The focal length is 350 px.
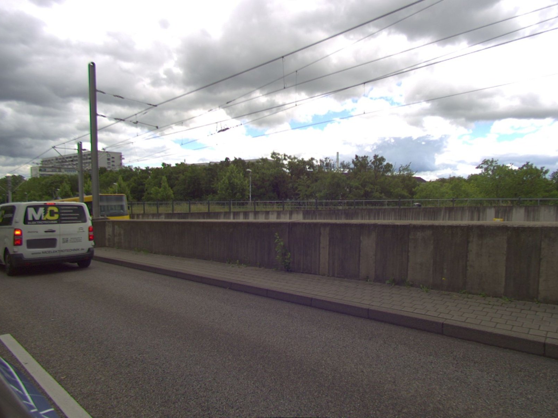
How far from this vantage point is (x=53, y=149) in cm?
2811

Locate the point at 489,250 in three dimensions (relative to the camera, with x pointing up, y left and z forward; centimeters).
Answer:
(-58, -300, 485)

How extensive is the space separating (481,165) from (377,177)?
21.7m

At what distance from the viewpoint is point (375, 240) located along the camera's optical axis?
238 inches

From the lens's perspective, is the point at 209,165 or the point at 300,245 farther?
the point at 209,165

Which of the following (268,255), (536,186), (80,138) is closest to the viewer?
(268,255)

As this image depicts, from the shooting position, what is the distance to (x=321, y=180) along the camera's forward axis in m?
60.5

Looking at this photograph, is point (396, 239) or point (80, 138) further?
point (80, 138)

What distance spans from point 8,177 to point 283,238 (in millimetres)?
57812

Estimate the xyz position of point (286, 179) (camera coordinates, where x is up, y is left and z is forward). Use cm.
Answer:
(543, -141, 6703)

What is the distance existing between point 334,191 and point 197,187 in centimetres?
3509

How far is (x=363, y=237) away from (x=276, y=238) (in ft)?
6.94

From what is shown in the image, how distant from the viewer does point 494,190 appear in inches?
1488

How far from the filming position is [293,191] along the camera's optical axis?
202 ft

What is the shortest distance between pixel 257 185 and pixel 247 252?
5376cm

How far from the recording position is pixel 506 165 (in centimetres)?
3465

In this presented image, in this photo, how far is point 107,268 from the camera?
32.9 ft

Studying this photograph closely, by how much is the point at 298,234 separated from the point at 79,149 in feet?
93.0

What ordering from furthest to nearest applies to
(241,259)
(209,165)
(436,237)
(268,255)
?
(209,165), (241,259), (268,255), (436,237)

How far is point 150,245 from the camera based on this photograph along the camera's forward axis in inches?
451

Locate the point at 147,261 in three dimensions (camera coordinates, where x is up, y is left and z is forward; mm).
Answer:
(-1430, 3677, 9967)

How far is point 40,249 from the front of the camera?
8089 mm

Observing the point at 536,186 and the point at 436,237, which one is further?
the point at 536,186
